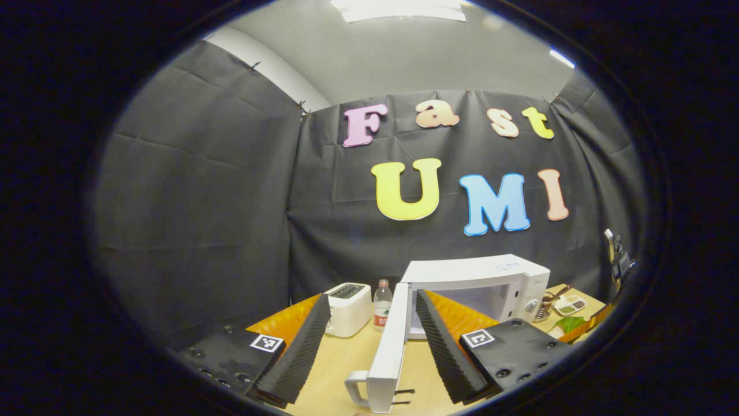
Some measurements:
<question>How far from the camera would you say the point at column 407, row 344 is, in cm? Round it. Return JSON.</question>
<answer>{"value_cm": 42}</answer>
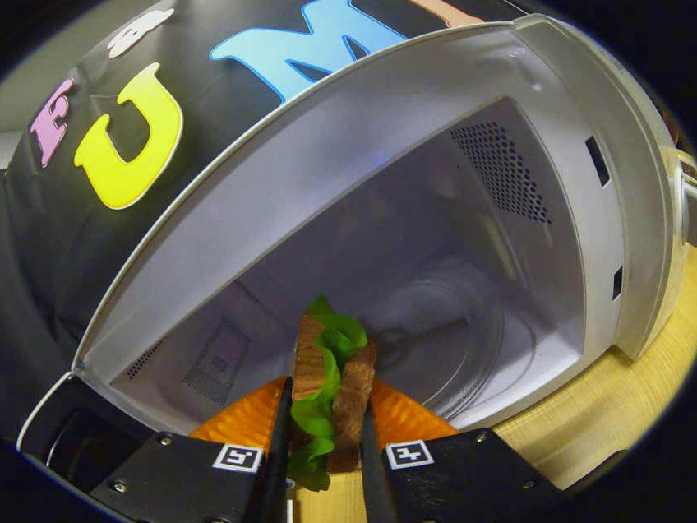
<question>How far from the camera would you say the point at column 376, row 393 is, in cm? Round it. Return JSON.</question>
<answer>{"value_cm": 11}</answer>
